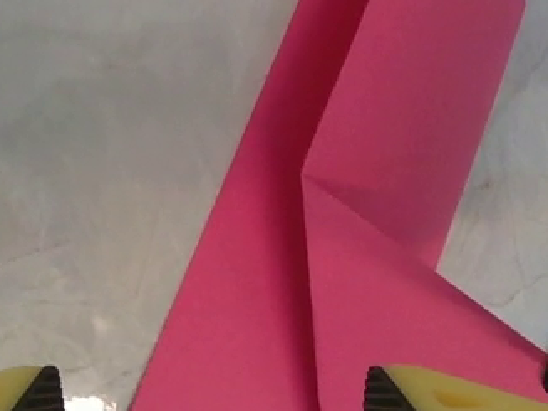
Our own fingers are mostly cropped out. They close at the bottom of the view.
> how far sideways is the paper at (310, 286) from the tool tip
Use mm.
Probably 26 mm to the right.
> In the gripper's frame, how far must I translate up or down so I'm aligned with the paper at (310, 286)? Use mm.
Move 33 mm down.
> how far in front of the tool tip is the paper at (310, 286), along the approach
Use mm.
68 mm.
